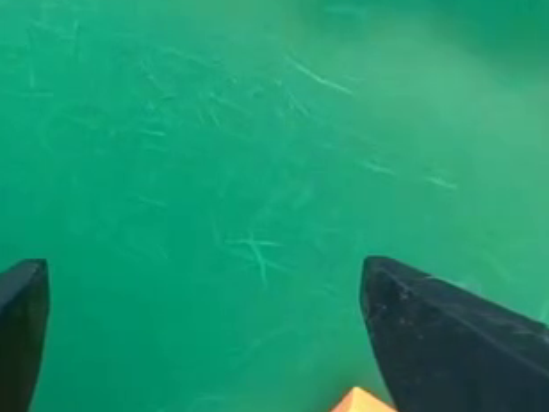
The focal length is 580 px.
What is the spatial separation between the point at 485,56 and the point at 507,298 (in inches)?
4.08

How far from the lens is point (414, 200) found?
26.1cm

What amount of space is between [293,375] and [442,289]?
0.232m

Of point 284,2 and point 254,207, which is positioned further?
point 254,207

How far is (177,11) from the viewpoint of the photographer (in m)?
0.252

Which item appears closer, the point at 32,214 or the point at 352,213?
the point at 352,213

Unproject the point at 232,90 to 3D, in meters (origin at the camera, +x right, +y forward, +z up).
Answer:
(-0.019, 0.261, 0.052)

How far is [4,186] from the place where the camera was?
1.038 ft

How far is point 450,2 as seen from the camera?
229mm

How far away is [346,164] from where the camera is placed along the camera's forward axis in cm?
26.2

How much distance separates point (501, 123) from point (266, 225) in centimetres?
10.8

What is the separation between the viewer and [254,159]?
272 millimetres

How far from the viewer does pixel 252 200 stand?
28.0cm

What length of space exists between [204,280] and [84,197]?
7.9cm

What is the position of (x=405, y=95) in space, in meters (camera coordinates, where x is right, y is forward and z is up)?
(0.051, 0.245, 0.044)

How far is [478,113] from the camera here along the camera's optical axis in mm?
242

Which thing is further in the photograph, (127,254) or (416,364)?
(127,254)

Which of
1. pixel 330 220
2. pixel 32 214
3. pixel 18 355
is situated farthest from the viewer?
pixel 32 214

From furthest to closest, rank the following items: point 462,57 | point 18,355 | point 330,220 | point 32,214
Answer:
point 32,214 → point 330,220 → point 462,57 → point 18,355

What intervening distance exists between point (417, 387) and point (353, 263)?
186mm

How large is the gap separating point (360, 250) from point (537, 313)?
0.246 ft

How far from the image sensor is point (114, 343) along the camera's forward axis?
0.340m

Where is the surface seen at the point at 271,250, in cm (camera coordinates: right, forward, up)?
(-0.3, 28.8, -2.1)
